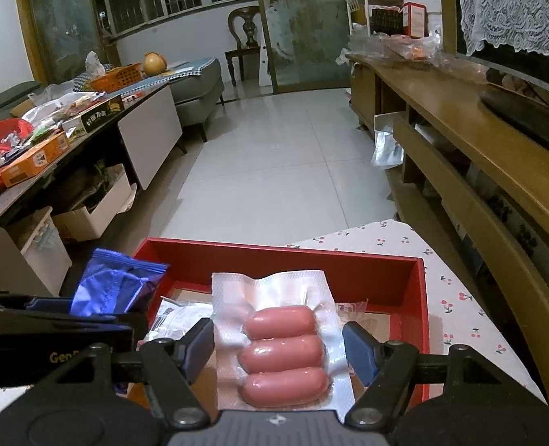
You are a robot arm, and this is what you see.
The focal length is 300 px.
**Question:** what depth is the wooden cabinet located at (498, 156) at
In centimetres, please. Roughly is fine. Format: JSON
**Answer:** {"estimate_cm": 29}

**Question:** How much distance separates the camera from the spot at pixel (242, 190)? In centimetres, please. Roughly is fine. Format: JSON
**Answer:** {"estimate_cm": 111}

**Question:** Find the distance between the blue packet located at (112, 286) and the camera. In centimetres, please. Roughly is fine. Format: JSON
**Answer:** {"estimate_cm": 19}

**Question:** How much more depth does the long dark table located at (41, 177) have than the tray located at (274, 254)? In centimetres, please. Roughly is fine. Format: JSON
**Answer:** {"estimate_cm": 23}

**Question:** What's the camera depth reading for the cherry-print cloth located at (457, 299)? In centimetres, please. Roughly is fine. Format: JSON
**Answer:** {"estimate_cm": 28}

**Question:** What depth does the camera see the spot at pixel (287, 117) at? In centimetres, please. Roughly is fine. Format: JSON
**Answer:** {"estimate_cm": 178}

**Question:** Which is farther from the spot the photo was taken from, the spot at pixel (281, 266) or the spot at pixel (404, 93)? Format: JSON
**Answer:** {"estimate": "spot at pixel (404, 93)"}

